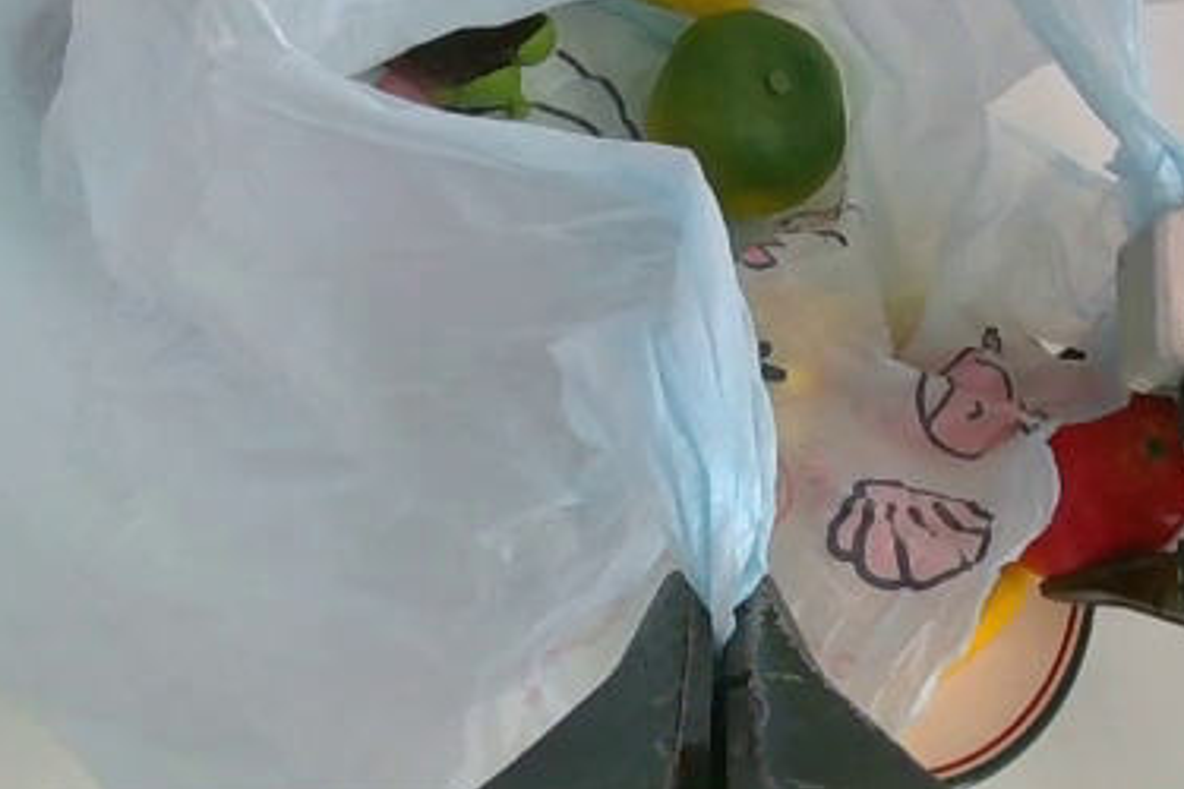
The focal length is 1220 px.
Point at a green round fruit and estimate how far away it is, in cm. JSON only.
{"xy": [746, 99], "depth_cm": 43.5}
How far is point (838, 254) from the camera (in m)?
0.41
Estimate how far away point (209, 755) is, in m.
0.33
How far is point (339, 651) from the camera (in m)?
0.33
